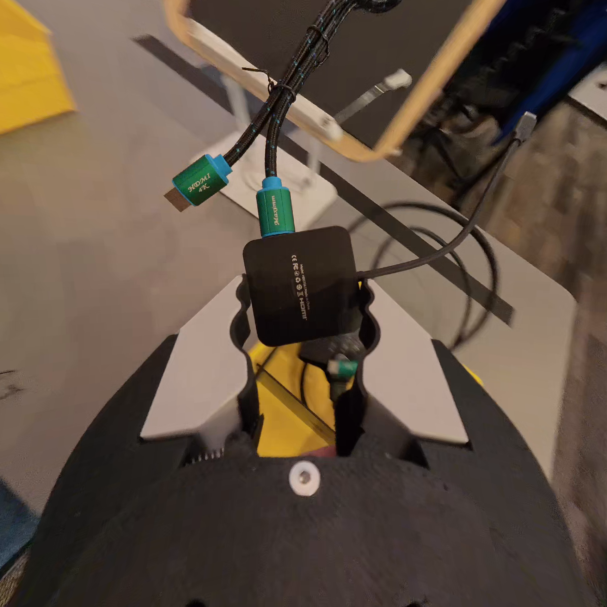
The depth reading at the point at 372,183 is 53.5 centimeters.
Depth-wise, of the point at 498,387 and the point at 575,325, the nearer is the point at 498,387.
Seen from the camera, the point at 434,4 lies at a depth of 25.2 centimeters.
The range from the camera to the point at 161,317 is 32.8 centimeters.
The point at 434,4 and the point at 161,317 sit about 45.0 centimeters from each other.
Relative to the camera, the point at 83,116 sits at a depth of 42.6 centimeters.
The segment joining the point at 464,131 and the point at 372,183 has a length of 221.3 centimeters.
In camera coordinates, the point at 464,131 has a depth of 205.0 centimeters.
